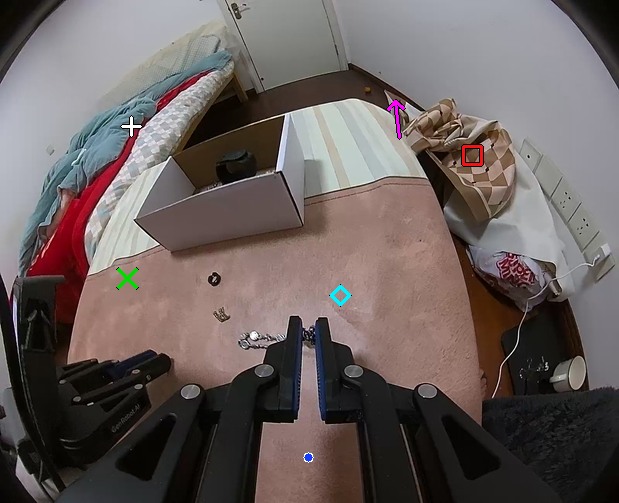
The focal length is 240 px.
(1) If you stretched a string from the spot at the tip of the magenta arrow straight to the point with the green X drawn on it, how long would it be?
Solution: roughly 1.001 m
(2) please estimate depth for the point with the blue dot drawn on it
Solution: roughly 0.129 m
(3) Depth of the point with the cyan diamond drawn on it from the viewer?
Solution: roughly 0.190 m
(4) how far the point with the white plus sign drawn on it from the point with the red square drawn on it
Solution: roughly 1.181 m
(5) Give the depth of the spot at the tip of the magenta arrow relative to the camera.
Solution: roughly 0.731 m
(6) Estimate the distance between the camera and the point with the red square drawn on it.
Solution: roughly 0.523 m
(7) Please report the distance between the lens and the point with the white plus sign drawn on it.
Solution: roughly 0.613 m
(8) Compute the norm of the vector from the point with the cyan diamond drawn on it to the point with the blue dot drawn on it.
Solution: roughly 0.131 m
